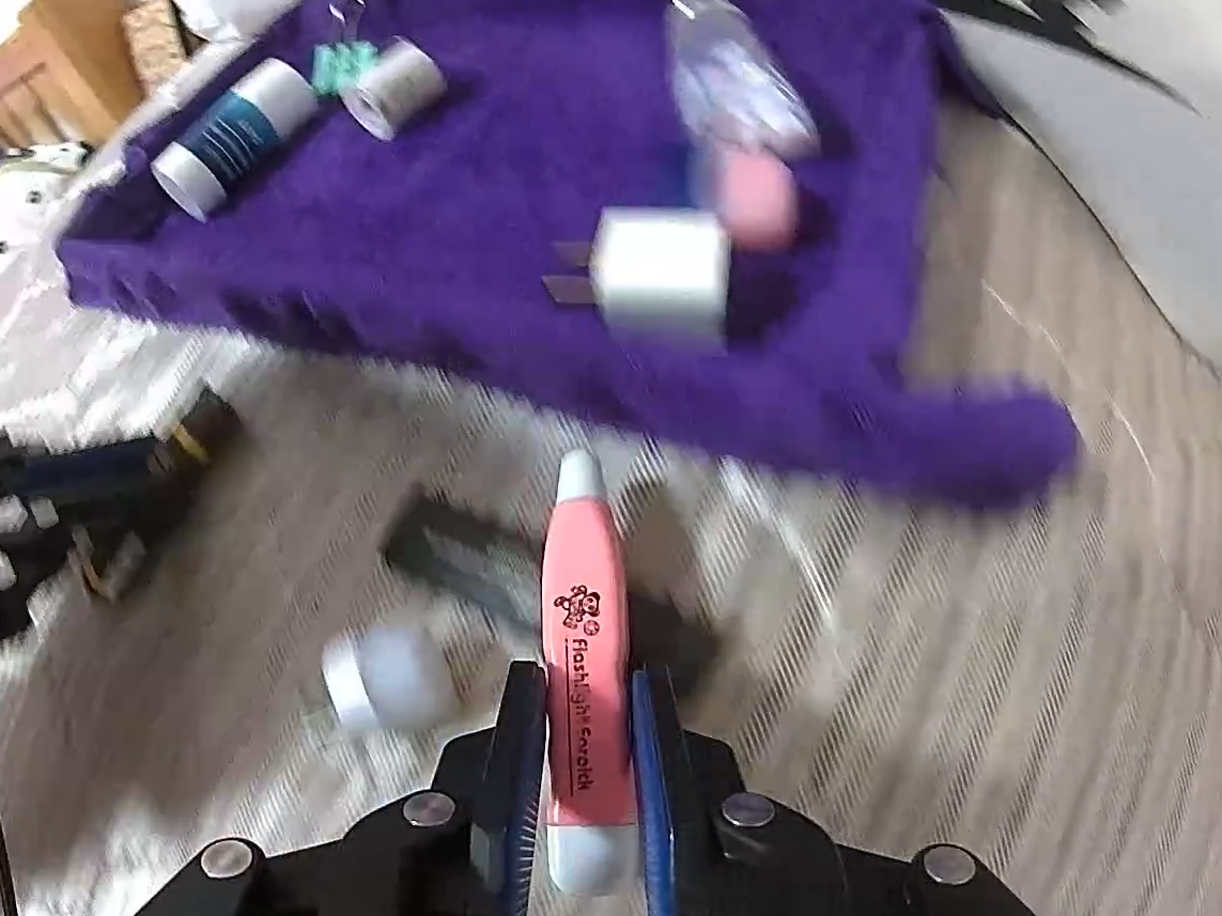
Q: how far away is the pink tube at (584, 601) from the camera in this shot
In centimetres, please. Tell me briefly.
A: The distance from the camera to the pink tube at (584, 601) is 11.4 centimetres.
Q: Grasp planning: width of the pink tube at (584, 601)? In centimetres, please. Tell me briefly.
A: The real width of the pink tube at (584, 601) is roughly 1.4 centimetres.
